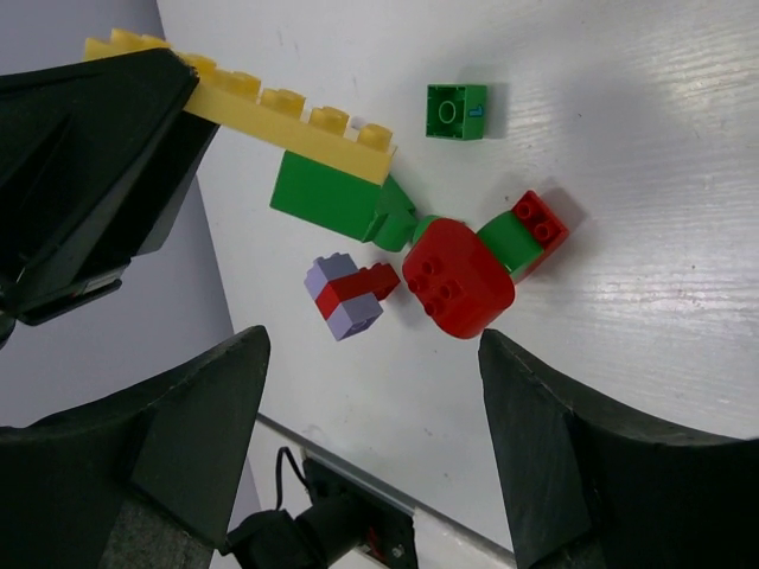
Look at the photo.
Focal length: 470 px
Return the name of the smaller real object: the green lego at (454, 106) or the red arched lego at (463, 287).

green lego

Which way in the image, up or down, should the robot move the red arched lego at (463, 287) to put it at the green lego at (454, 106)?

up

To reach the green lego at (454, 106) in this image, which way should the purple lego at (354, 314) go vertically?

up

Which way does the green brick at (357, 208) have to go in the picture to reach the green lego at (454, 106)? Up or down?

up

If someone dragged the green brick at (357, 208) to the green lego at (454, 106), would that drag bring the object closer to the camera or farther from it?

farther

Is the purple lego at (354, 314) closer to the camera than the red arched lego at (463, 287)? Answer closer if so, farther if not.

farther

